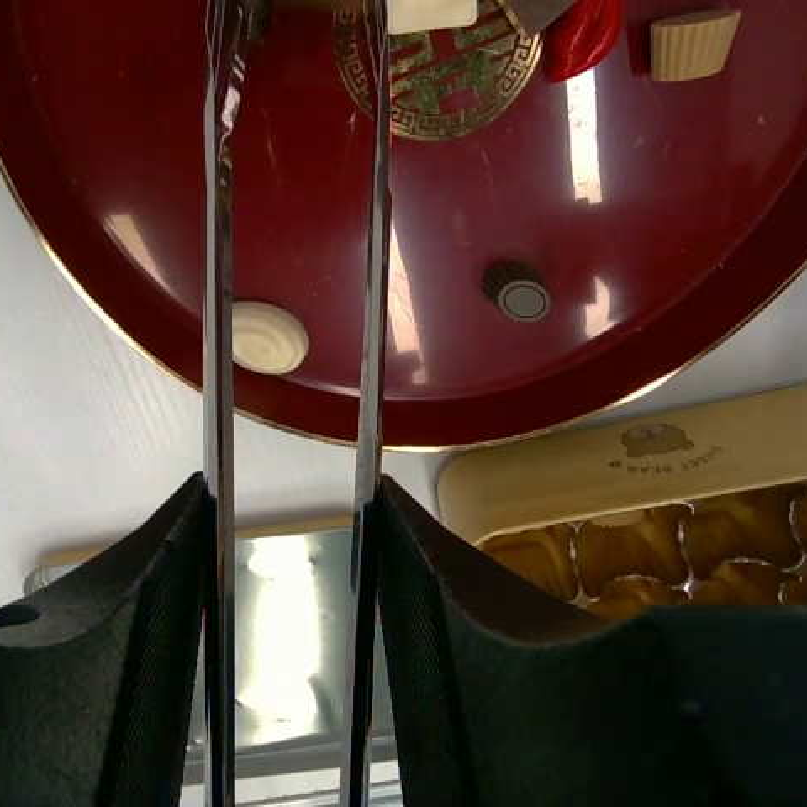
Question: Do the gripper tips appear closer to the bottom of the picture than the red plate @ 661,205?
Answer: Yes

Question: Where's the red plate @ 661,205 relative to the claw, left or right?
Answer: Right

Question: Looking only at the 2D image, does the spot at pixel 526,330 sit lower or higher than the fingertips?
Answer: Higher

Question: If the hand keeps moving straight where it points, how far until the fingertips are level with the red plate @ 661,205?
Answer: Approx. 5.1 in

